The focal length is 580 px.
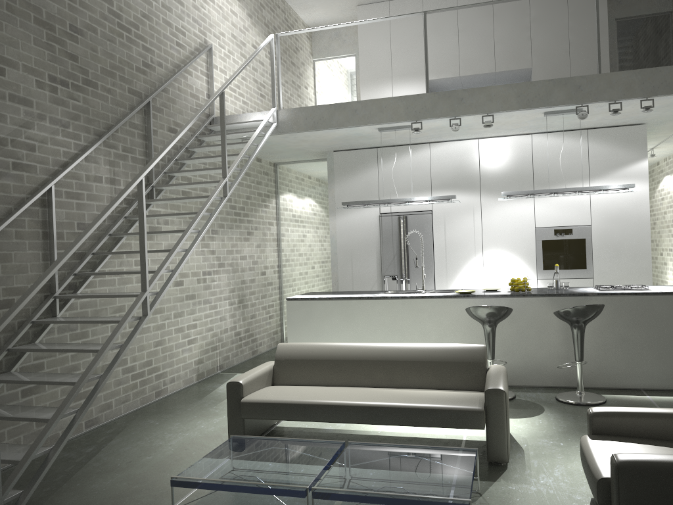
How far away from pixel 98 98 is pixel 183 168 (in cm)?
143

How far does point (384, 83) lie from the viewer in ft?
34.7

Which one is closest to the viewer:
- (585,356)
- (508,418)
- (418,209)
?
(508,418)

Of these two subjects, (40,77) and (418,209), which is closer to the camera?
(40,77)

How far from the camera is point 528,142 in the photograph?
7887mm

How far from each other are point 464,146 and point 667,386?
156 inches

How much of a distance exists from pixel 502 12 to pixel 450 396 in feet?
26.2

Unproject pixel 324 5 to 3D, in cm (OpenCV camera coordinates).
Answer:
(-21, -451, 1065)

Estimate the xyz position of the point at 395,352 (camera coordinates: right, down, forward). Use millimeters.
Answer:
(486, 822, 4812)

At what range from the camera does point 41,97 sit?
4.76 m

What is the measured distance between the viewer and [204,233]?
213 inches

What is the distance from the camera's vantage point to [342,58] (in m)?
11.7

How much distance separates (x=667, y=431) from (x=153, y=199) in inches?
187

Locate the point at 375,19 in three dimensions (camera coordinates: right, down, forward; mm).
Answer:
(465, -2769, 6926)

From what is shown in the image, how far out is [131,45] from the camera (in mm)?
5971

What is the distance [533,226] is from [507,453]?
15.0 ft

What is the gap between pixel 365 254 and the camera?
8537mm

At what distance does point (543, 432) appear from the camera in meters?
4.65

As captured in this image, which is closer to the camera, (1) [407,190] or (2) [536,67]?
(1) [407,190]

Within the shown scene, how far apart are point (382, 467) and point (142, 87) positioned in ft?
15.4

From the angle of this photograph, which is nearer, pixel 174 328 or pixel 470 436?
pixel 470 436

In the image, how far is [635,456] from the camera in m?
2.60

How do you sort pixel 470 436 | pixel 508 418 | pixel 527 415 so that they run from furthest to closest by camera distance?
pixel 527 415 → pixel 470 436 → pixel 508 418
